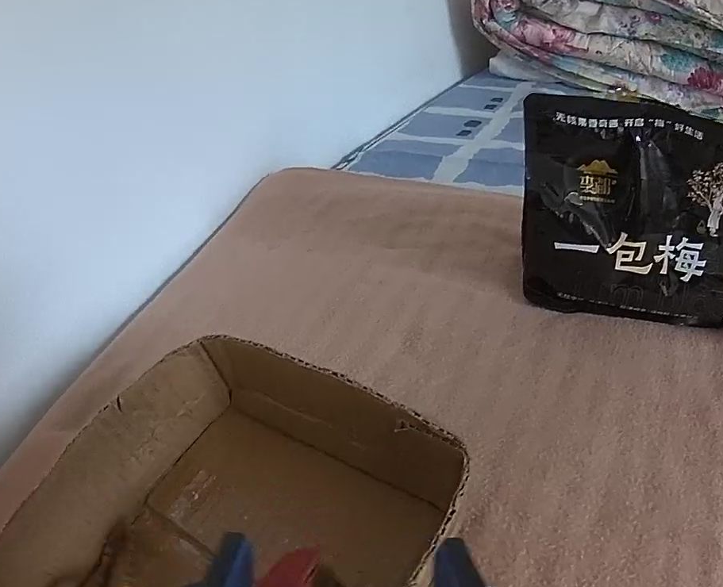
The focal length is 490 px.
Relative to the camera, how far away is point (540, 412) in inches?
10.29

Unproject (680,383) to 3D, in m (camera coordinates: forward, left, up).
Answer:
(0.262, -0.205, -0.044)

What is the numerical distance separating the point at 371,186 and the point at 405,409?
34.2cm

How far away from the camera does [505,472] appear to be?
0.768 feet

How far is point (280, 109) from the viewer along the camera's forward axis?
54.0cm

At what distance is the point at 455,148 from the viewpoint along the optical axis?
62.8 centimetres

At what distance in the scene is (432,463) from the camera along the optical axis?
0.646 ft

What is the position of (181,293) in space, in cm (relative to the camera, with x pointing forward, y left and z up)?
(40.5, 15.5, 0.4)

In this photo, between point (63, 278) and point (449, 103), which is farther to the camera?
point (449, 103)

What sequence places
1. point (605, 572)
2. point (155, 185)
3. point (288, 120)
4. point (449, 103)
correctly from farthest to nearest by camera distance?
point (449, 103) → point (288, 120) → point (155, 185) → point (605, 572)

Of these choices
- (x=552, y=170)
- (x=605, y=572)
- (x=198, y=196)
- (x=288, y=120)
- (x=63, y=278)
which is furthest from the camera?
(x=288, y=120)

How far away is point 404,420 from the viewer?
0.196 meters

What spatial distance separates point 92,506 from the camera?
212 millimetres

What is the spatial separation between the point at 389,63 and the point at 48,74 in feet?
1.781

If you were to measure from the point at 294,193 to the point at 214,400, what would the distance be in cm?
28.2

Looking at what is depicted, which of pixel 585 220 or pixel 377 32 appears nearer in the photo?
pixel 585 220

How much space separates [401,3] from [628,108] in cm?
61.3

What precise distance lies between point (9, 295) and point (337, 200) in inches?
12.25

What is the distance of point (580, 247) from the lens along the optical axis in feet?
0.979

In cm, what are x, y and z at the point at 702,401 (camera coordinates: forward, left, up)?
(24.8, -21.6, -5.3)

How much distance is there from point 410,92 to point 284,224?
472 millimetres

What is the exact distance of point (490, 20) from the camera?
33.51 inches

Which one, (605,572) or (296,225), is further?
(296,225)
